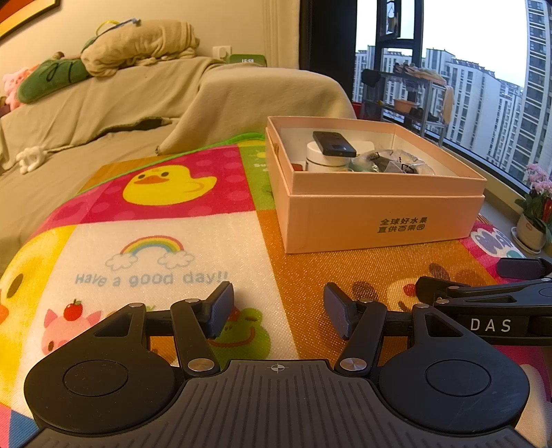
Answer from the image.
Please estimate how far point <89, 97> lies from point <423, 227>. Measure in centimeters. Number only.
115.1
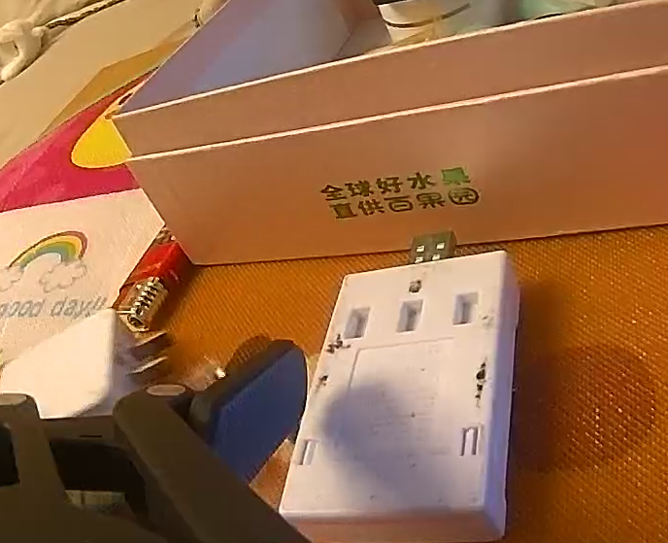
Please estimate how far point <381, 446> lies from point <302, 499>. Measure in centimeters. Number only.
2.2
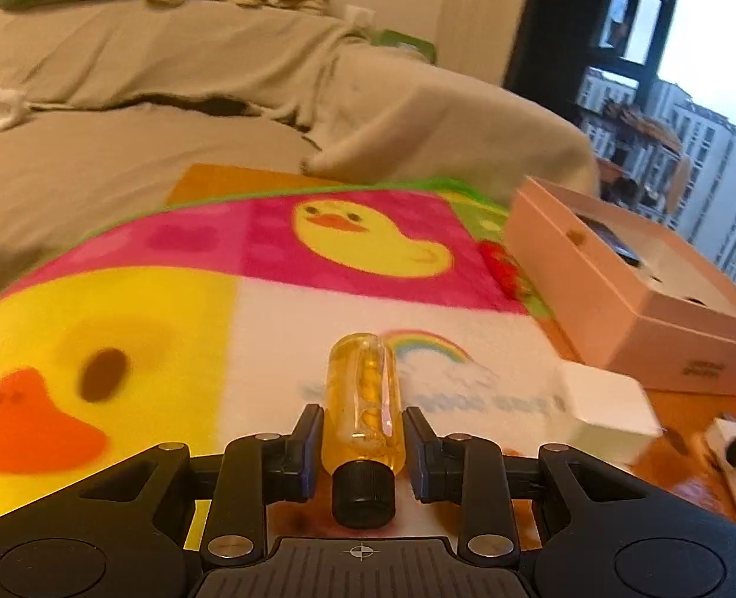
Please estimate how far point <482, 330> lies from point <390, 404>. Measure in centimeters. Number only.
14.0
